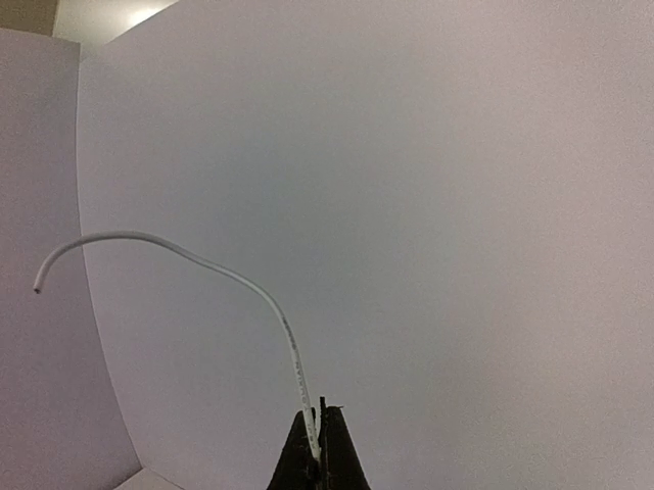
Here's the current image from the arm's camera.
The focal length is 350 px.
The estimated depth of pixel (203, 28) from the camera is 16.1 inches.
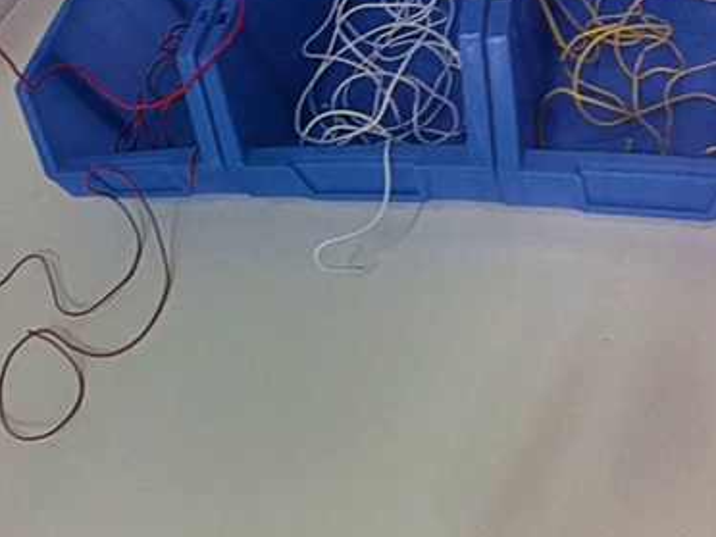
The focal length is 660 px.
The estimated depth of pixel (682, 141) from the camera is 13.7 inches.
